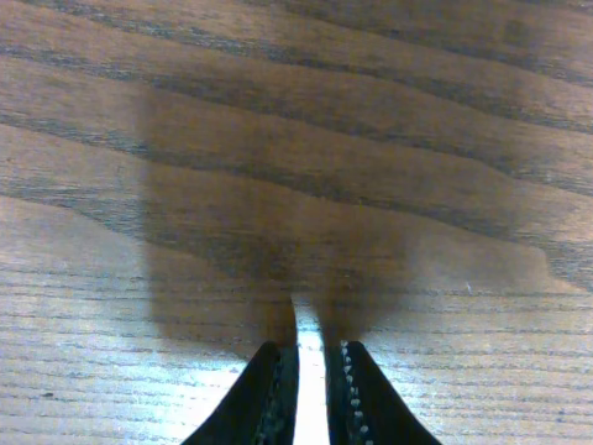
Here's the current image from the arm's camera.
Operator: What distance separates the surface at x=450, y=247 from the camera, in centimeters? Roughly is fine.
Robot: 9 centimeters
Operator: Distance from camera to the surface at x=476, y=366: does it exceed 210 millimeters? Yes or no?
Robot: No
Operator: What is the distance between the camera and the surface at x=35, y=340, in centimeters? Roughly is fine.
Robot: 10 centimeters
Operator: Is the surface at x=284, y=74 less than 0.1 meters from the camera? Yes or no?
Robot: Yes
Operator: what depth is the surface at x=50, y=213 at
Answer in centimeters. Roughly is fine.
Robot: 9 centimeters
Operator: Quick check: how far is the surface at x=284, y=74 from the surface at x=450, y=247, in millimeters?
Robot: 54 millimeters
